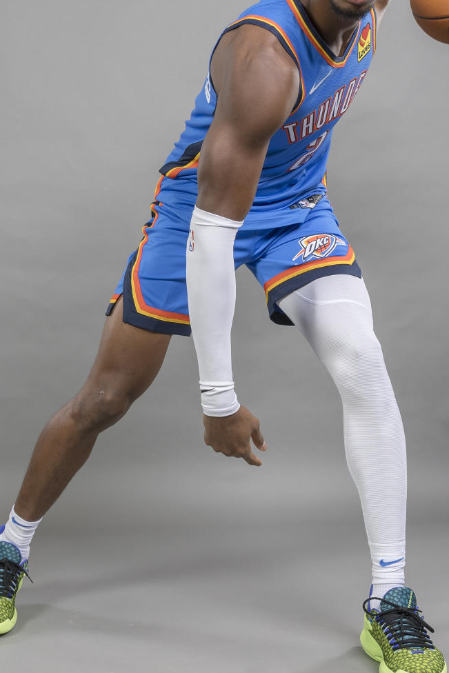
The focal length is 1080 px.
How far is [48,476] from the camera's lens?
3.67 meters

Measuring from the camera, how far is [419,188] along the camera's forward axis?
15.8ft

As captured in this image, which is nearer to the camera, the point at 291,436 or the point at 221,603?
the point at 221,603

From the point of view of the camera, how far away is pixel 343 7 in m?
2.94

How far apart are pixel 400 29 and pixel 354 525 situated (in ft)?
7.30

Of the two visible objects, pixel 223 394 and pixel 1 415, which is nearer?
pixel 223 394

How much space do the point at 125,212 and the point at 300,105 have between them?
1791 mm

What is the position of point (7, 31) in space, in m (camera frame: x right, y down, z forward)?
(-0.98, -1.37, 4.78)

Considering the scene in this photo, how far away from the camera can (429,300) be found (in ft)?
15.9

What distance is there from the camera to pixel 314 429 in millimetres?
4864

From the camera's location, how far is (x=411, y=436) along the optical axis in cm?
486

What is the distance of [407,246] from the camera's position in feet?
15.9

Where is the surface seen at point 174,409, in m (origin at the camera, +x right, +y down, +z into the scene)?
(-0.22, 0.32, 4.82)

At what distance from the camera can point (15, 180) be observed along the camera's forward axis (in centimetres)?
478

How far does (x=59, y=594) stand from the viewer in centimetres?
390

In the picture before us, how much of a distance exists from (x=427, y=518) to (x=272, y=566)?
81 centimetres

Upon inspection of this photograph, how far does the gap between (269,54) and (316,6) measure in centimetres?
28

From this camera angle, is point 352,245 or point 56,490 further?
point 352,245

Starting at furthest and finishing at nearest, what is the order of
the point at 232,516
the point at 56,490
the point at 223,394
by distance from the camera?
the point at 232,516, the point at 56,490, the point at 223,394

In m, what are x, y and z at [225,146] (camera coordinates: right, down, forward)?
(0.00, -0.50, 2.81)

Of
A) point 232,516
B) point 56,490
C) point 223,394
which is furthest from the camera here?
point 232,516

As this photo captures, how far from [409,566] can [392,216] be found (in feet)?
5.13

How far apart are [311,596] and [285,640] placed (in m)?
0.42
